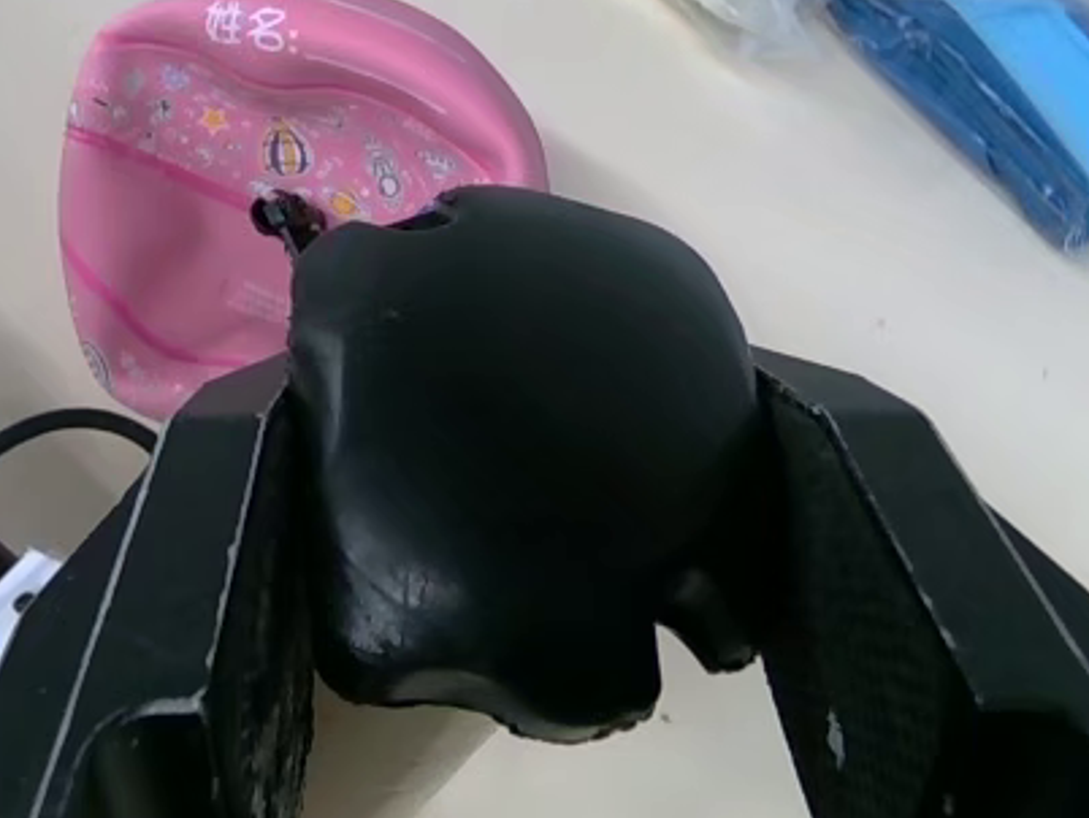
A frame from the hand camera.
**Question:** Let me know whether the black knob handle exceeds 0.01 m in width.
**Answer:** Yes

